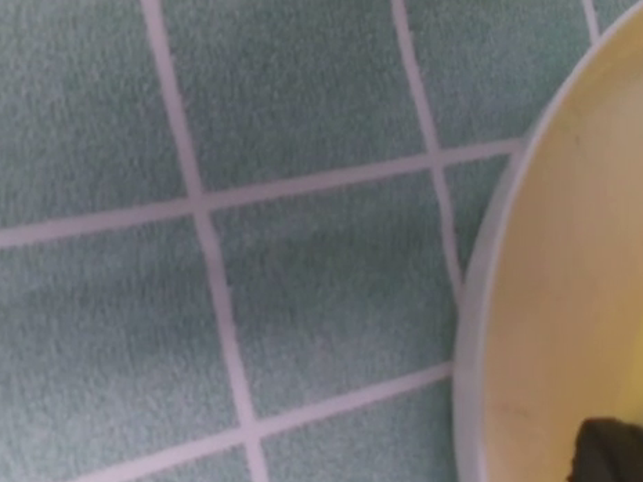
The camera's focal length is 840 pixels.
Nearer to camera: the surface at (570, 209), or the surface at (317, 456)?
surface at (317, 456)

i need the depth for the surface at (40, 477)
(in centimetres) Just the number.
11.9

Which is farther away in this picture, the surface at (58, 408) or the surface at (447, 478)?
surface at (447, 478)

